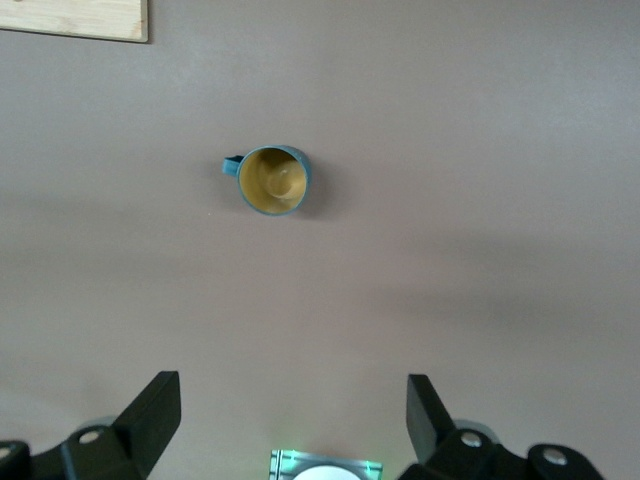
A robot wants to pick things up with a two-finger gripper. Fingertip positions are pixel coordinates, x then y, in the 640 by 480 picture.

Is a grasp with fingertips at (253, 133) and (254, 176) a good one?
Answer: No

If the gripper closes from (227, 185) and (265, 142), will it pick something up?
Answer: Yes

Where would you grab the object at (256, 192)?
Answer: [[229, 180], [285, 137]]

